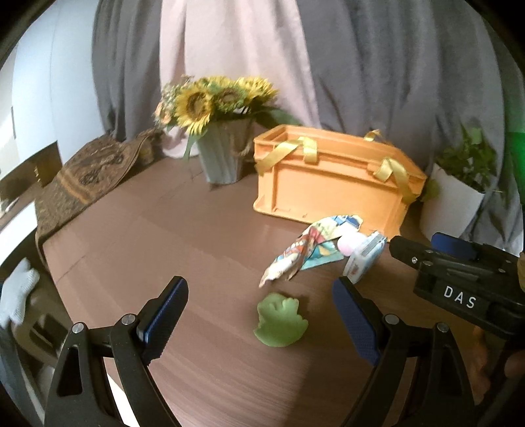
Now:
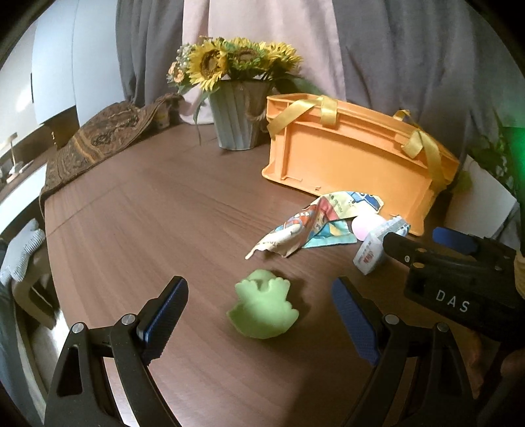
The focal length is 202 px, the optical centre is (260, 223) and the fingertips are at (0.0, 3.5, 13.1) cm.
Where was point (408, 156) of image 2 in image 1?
[380, 180]
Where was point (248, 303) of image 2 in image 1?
[270, 321]
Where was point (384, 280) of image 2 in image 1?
[370, 286]
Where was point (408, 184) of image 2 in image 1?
[382, 202]
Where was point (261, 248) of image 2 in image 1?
[271, 277]
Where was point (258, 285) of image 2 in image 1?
[275, 306]
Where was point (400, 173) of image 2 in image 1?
[374, 194]
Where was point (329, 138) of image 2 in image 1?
[311, 173]
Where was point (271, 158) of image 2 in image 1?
[260, 192]
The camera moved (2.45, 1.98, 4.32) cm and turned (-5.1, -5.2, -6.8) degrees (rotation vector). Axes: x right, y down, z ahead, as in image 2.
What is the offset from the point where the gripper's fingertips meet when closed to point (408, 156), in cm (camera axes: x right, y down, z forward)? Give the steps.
Match in image 1: (380, 180)
Lens distortion: too large to triangulate
Estimated depth: about 19.0 cm
Right of the camera: about 18.4 cm
Down from the camera: about -8.4 cm
From the fingertips = (right, down, depth) - fingertips = (18.4, -8.4, 19.0) - (0.0, 3.5, 13.1) = (18.4, -11.9, 5.9) cm
Between the fingers? no
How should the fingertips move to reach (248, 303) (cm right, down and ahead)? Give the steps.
Match in image 1: (270, 321)
Lens distortion: small
With the camera's turn undone = (270, 321) rotated by (5.1, 5.2, 6.8) degrees = (277, 302)
Shift in x = 277 - 248 = 29 px
Pixels from centre = 277 - 260 = 17 px
Depth = (focal length * move right - pixels from centre * move ahead) / shift = (202 * 2.45 - 17 * 4.32) / 29 = (494.9 - 73.44) / 29 = 421.46 / 29 = 14.5 cm
Right of the camera: about -0.9 cm
Down from the camera: about 6.0 cm
From the fingertips = (right, down, depth) - fingertips = (-0.9, 6.0, 14.5) - (0.0, 3.5, 13.1) = (-0.9, 2.5, 1.4) cm
Between the fingers? no
